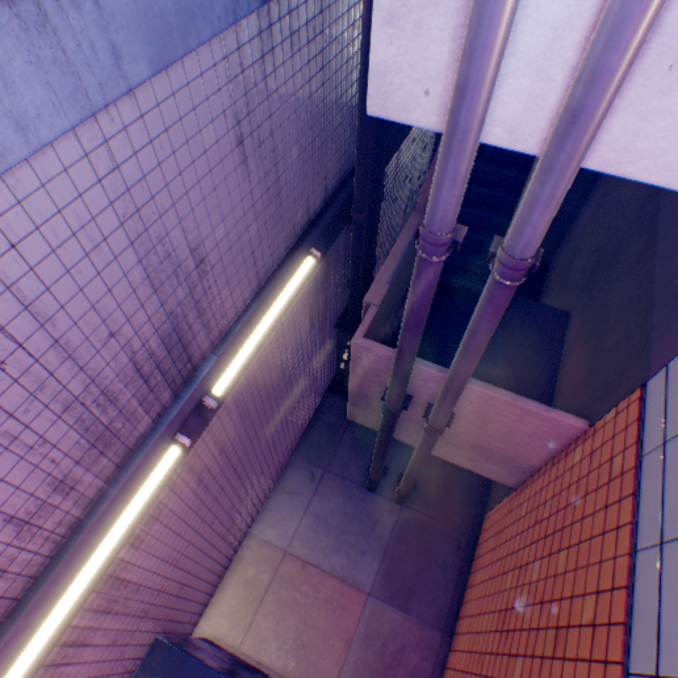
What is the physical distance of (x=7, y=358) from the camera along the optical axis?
81.1 inches

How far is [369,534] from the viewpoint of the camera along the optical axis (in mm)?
6956

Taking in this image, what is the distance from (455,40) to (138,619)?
5.69 meters

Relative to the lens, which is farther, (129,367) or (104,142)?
(129,367)

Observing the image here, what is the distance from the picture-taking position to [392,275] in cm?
556

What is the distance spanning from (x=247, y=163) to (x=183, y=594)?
5.15 meters

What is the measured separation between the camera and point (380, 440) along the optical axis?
5614 millimetres

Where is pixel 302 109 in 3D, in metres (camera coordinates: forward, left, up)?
(3.92, 0.33, 2.05)

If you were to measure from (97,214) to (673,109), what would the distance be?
302 centimetres

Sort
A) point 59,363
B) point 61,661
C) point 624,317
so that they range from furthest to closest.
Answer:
point 624,317, point 61,661, point 59,363

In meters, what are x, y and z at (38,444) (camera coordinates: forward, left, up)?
(2.40, 1.73, -0.62)

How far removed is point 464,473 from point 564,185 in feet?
20.9

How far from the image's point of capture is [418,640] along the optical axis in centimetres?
606

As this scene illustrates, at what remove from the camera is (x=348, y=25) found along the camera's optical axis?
419 centimetres

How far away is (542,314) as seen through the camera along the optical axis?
22.5 ft

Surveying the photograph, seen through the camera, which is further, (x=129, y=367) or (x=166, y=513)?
(x=166, y=513)

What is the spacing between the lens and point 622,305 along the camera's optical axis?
4.72 metres

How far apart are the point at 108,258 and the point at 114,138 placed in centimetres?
63

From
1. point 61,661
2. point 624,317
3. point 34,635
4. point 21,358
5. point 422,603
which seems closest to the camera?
point 21,358

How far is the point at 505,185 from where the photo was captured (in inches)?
283

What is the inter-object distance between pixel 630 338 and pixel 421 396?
2236 mm

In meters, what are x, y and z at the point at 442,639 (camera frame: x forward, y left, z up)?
(6.08, -1.55, -4.53)

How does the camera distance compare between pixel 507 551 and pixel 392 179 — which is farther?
pixel 392 179
